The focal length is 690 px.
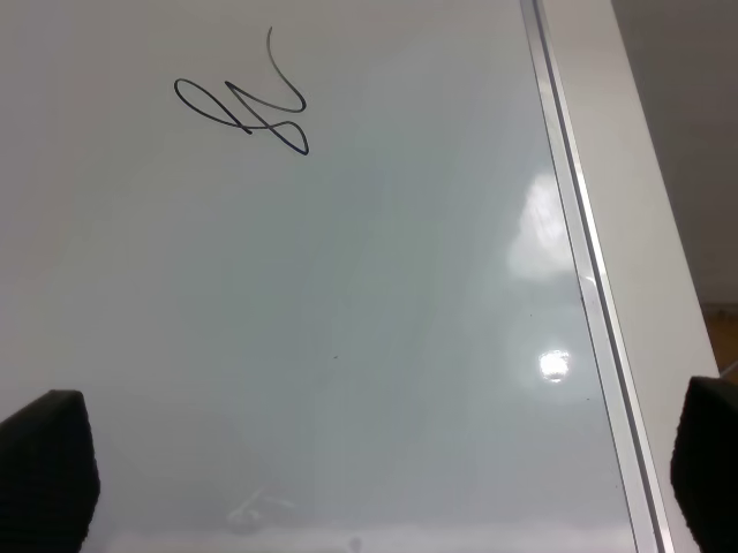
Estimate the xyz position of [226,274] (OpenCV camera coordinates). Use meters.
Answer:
(-0.084, -0.004, 0.418)

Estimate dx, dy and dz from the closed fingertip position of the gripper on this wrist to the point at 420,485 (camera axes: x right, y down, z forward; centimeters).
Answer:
(2.3, 7.3, 23.3)

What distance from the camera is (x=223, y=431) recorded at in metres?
0.36

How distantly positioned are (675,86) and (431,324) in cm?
60.3

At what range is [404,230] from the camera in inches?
17.56

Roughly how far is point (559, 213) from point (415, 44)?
184 mm

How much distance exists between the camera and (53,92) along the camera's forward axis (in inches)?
19.13

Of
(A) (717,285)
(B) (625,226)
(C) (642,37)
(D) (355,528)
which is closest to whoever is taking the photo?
(D) (355,528)

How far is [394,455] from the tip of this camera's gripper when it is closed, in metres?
0.25

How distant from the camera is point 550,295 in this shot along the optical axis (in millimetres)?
426

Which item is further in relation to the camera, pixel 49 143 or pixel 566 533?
pixel 49 143

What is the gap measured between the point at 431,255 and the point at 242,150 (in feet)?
0.48

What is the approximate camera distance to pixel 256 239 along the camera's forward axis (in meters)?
0.43

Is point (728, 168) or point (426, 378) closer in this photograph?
point (426, 378)

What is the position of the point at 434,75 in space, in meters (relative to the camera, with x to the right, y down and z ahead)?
(0.051, -0.155, 0.525)

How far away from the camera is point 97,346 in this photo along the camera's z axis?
0.39 metres

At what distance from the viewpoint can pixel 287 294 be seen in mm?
414

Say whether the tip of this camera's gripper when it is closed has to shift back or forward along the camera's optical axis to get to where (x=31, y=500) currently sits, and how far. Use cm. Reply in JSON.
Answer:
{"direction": "back", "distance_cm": 3.1}

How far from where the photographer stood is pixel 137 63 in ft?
1.66

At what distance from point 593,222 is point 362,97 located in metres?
0.18

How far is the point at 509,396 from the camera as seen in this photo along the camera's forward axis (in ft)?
1.26

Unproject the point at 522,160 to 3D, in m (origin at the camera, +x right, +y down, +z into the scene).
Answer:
(0.109, -0.084, 0.486)

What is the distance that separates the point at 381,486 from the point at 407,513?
0.02 metres

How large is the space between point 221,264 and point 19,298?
0.11 metres

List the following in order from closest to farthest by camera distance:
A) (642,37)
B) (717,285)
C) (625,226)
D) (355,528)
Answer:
(355,528) → (625,226) → (642,37) → (717,285)

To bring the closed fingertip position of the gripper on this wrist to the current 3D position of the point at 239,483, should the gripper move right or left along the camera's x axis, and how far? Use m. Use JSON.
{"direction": "left", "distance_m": 0.068}
